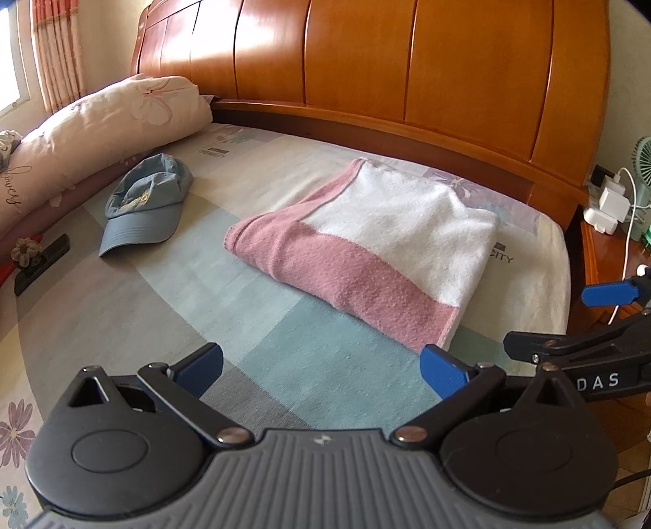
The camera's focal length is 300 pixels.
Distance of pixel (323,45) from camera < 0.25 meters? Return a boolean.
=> False
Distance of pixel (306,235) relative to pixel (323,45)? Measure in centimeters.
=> Approx. 50.4 centimeters
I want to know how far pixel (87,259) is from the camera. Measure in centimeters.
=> Approx. 41.1 centimeters
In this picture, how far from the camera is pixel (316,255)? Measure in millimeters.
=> Approx. 312 millimeters
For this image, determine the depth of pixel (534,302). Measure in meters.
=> Approx. 0.308 meters
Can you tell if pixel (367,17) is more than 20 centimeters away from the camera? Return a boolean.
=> True
